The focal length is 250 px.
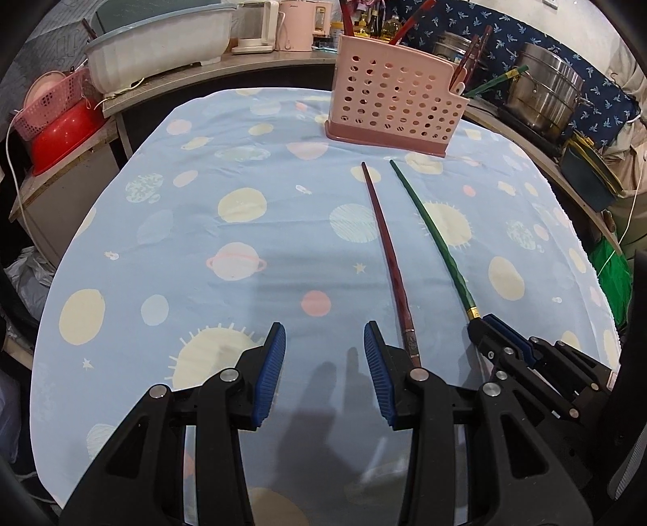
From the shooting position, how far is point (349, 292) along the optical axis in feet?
0.57

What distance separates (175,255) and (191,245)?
16 mm

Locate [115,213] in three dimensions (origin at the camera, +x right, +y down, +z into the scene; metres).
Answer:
(-0.224, -0.053, 0.194)

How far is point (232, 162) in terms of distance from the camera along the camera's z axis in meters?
0.25

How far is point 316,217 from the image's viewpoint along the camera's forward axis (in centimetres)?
21.4

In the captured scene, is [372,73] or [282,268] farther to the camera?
[372,73]

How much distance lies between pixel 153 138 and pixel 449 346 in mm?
462

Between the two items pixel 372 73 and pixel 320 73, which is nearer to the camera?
pixel 372 73

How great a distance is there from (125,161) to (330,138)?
513 mm

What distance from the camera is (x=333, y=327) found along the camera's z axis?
157mm

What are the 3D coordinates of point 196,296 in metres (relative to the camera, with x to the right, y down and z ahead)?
(-0.089, 0.024, 0.158)

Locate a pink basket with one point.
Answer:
(48, 113)

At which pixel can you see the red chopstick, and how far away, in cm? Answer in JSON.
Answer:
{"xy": [387, 251], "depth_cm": 19.8}

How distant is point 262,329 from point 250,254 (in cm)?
6.1

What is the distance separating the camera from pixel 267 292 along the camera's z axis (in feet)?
0.55

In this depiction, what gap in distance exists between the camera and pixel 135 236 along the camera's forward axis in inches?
7.12

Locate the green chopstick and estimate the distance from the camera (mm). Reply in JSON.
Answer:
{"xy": [438, 238], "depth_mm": 212}

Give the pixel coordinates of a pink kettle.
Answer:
[299, 24]

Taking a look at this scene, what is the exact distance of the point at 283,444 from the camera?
4.28 inches

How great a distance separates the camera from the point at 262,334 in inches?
5.85

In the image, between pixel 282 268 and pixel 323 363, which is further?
pixel 282 268
